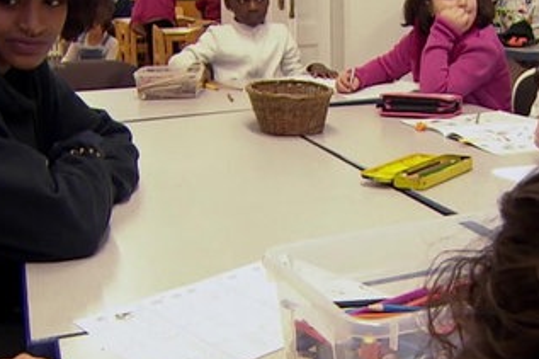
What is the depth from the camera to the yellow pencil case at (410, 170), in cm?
166.7
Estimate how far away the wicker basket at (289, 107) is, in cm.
208.2
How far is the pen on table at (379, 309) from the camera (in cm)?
80.7
